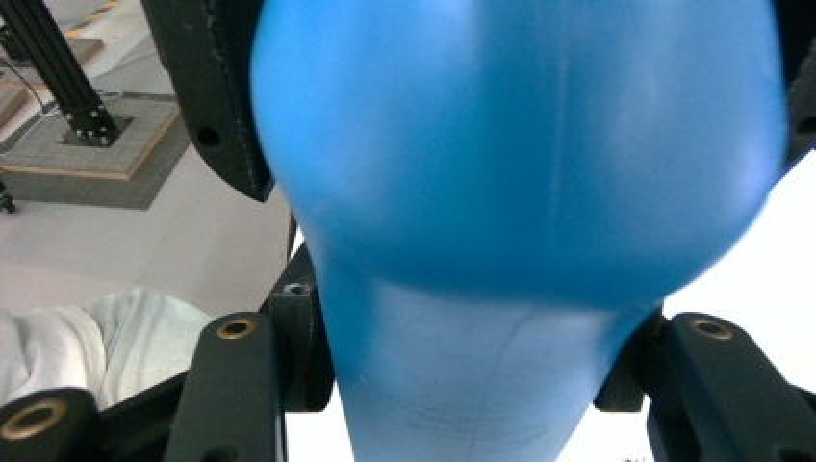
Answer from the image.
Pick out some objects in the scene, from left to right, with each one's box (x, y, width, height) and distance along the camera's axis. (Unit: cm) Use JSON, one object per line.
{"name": "white cloth", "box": [0, 289, 212, 121], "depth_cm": 38.9}
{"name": "black metal stand", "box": [0, 0, 123, 146], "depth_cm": 109.0}
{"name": "gray mat", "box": [0, 117, 191, 93], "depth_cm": 123.2}
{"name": "gray mat", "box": [0, 94, 179, 85], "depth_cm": 129.5}
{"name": "gray mat", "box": [0, 38, 102, 51], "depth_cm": 167.1}

